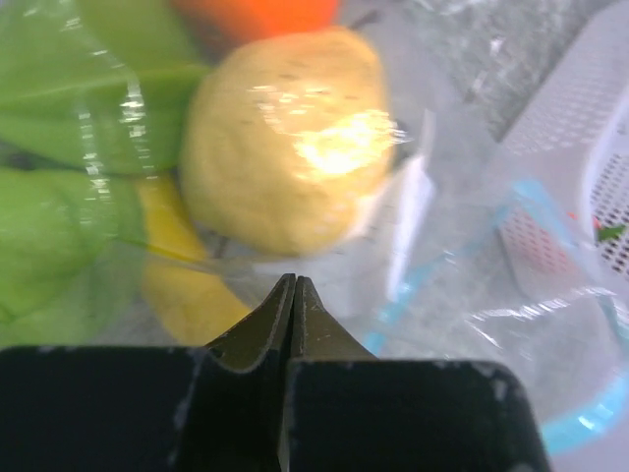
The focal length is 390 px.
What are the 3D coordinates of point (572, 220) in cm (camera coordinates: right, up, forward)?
(19.0, 1.3, 27.9)

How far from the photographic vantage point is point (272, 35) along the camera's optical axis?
0.146m

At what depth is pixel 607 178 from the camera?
0.507 meters

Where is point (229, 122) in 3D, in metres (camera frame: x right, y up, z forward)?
(-0.027, 0.037, 0.122)

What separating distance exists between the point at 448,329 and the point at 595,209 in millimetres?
292

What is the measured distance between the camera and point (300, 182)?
122mm

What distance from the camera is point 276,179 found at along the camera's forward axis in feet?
0.400

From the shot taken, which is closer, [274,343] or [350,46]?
[274,343]

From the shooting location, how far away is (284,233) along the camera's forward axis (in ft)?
0.431

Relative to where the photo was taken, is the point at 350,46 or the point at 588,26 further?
the point at 588,26

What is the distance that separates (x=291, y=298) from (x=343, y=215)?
3.5 cm

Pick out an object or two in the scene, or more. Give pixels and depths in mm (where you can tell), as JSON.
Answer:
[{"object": "banana", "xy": [187, 290]}, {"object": "orange", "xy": [260, 13]}, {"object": "yellow lemon", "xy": [285, 147], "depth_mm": 120}]

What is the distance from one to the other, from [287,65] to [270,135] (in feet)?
0.078

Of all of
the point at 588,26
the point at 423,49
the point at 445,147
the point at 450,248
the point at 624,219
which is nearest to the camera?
the point at 423,49

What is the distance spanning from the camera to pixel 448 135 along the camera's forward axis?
1.062 feet

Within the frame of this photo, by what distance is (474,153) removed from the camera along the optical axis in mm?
346

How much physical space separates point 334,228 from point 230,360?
7.3 cm

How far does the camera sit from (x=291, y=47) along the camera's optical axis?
126mm
